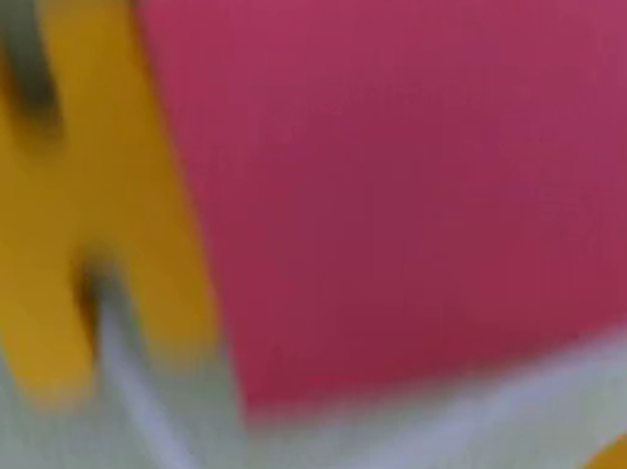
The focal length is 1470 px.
1. Would the pink square block at (431, 95) be more than 0.3m from the camera in this shot?
no
2. What's the camera's distance to the spot at pixel (207, 139)?
0.122m
3. How far is the spot at pixel (565, 341) from me, looking through this camera?
0.126m
4. Does the spot at pixel (98, 81) lie beyond 0.17m of the camera?
no
